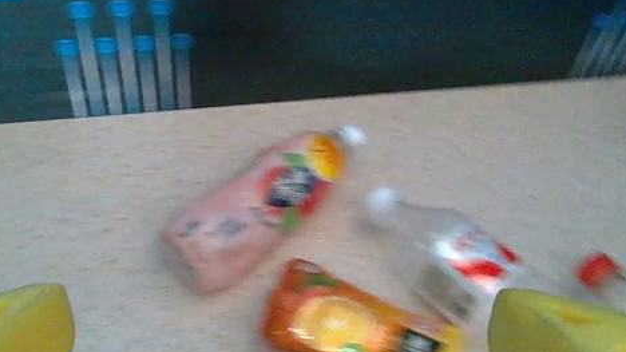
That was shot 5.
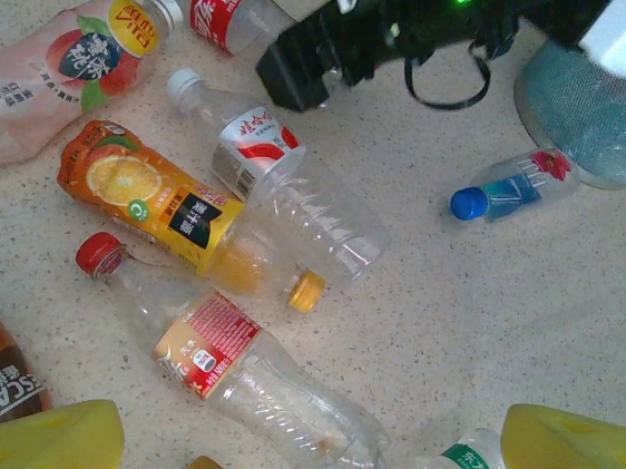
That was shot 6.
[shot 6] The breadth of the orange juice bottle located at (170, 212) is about 53 mm.
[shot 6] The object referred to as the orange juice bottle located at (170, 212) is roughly 202 mm long.
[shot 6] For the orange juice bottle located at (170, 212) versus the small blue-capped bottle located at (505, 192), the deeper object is the small blue-capped bottle.
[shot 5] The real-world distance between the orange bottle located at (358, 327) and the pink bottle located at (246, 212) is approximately 121 mm.
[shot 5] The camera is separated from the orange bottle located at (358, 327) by 330 mm.
